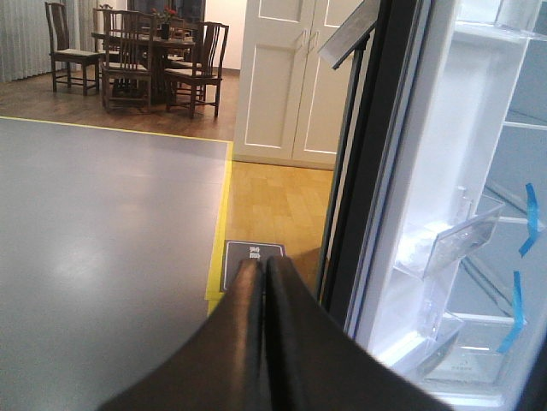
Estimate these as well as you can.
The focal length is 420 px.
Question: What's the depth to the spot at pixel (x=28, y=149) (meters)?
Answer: Approximately 3.15 m

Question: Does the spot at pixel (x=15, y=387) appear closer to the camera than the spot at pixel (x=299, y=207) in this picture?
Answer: Yes

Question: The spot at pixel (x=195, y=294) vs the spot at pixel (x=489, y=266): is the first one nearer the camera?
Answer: No

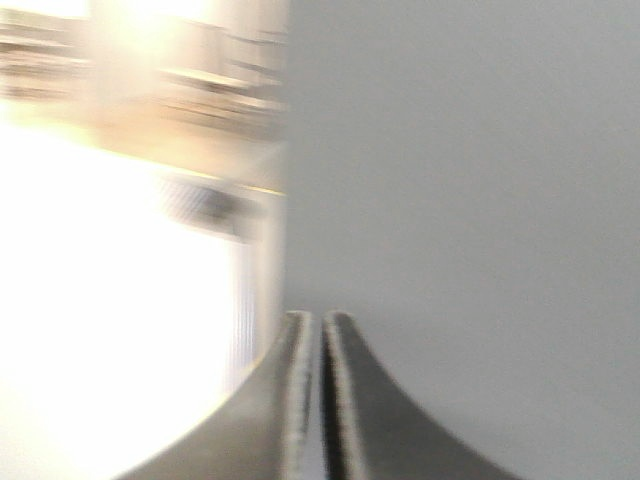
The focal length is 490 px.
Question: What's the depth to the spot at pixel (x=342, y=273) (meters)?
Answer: Approximately 0.33 m

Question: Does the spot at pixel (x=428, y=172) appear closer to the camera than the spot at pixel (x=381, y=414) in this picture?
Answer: No

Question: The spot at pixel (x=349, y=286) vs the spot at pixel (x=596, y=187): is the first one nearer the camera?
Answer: No

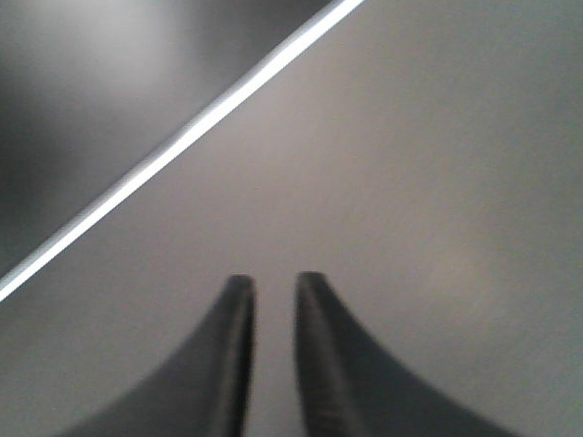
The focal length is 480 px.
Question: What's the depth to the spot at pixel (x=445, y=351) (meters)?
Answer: Approximately 0.38 m

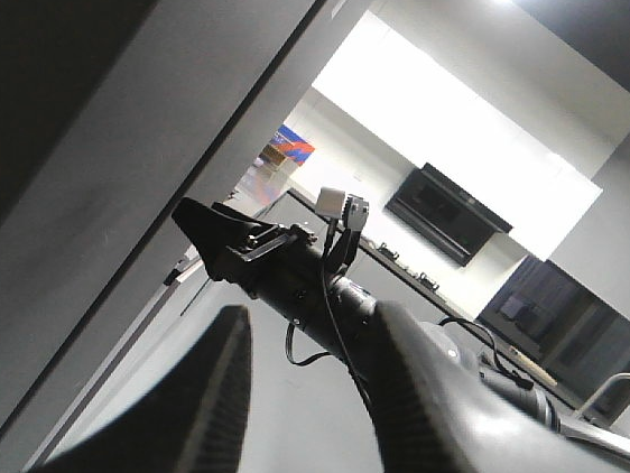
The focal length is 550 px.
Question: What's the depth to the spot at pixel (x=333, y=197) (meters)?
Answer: Approximately 0.47 m

